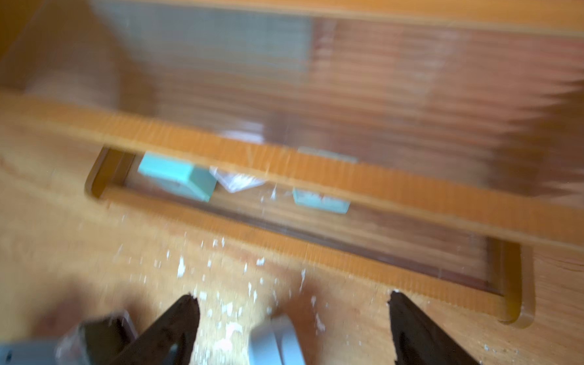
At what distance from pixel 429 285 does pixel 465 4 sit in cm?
22.1

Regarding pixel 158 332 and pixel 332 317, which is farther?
pixel 332 317

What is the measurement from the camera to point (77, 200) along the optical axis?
323 mm

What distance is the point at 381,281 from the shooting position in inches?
8.90

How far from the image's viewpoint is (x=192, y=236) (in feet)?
0.944

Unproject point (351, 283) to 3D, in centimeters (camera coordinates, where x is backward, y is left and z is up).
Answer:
(-25.2, -6.7, -10.6)

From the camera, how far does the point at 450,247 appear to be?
0.247 m

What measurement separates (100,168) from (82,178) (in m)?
0.081

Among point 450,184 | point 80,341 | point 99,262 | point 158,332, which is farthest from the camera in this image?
point 99,262

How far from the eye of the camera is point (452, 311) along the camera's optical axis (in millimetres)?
234

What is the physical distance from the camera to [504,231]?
0.345 feet

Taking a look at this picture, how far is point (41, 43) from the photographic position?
19.0cm

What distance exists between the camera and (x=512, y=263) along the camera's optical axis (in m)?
0.212

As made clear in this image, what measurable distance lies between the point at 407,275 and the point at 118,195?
361 mm

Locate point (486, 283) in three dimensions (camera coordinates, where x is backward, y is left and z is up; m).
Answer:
(-0.233, -0.205, -0.099)

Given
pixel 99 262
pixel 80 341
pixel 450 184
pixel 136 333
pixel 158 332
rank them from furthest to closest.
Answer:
pixel 99 262 → pixel 136 333 → pixel 80 341 → pixel 450 184 → pixel 158 332

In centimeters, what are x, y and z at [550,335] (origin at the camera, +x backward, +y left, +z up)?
(-22.0, -25.6, -14.1)

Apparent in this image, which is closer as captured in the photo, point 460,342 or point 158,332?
point 158,332

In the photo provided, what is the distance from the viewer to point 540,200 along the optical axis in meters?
0.107

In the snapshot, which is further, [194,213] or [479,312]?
[194,213]

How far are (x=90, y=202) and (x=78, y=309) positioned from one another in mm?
131

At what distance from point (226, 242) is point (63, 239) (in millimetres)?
236

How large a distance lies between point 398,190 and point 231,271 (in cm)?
22.4
